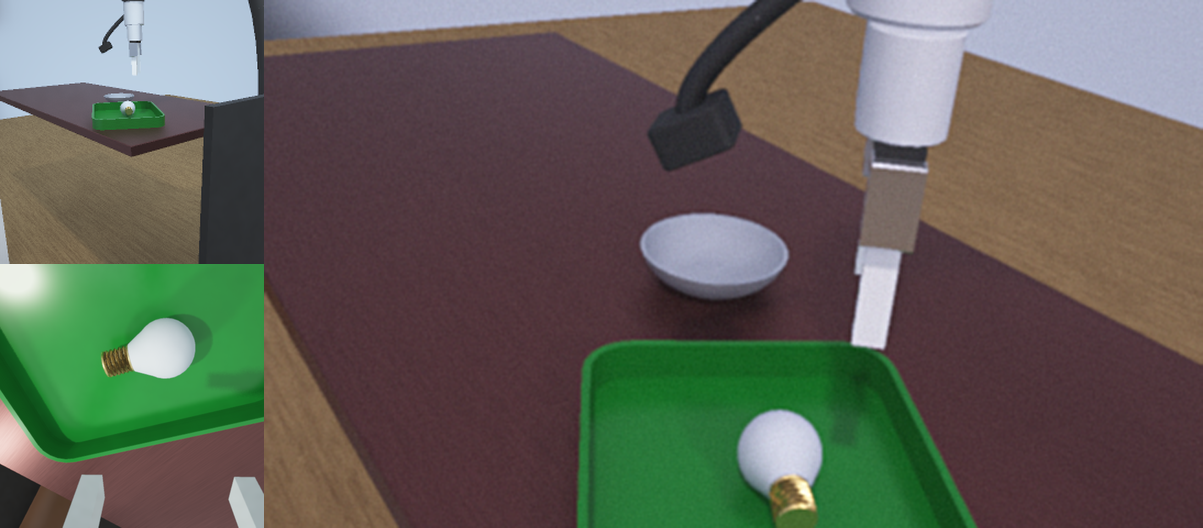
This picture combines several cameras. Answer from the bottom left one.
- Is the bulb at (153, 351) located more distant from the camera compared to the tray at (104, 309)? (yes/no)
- no
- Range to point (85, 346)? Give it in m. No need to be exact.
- about 0.24 m
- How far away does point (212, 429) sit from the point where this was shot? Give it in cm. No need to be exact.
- about 24 cm
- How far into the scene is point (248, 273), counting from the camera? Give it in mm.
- about 191 mm
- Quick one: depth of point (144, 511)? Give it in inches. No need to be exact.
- about 14 in
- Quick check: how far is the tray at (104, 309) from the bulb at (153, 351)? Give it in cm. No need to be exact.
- about 7 cm
